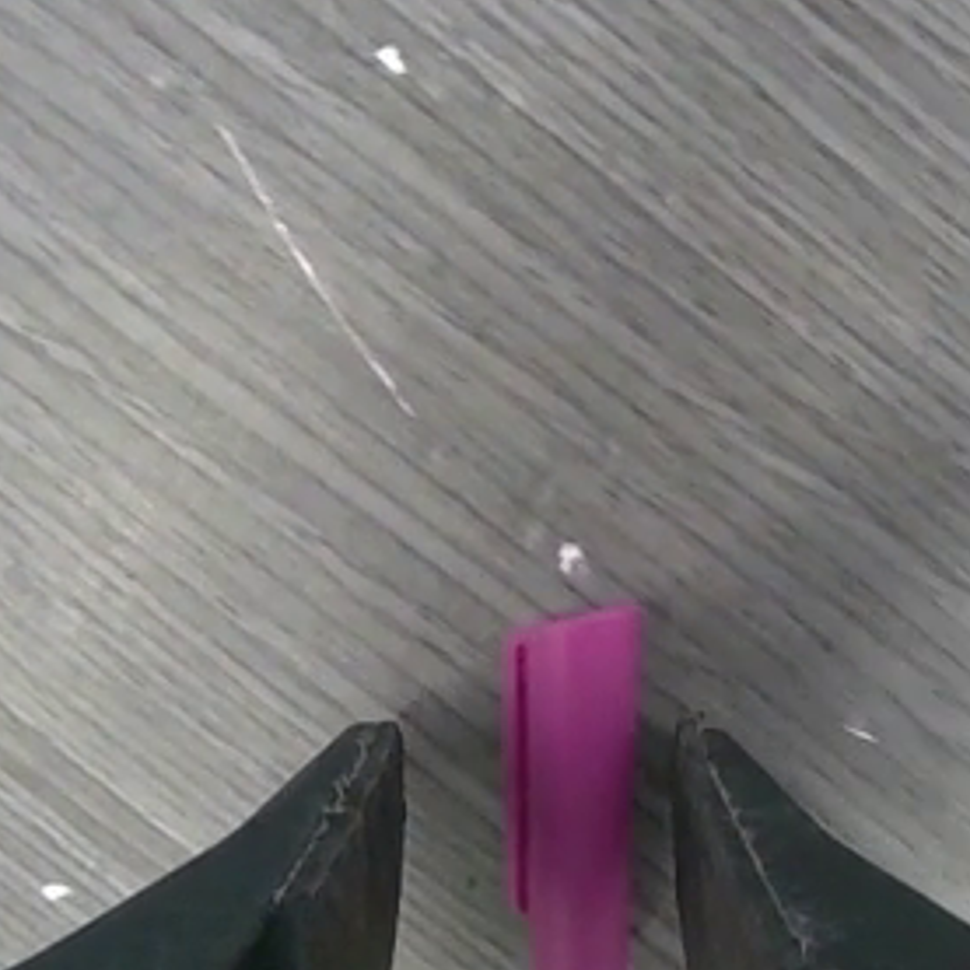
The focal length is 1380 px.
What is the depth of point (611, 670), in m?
0.143
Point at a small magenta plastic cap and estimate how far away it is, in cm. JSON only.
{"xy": [576, 667], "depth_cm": 14.2}
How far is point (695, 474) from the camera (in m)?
0.146
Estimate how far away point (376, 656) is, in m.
0.153
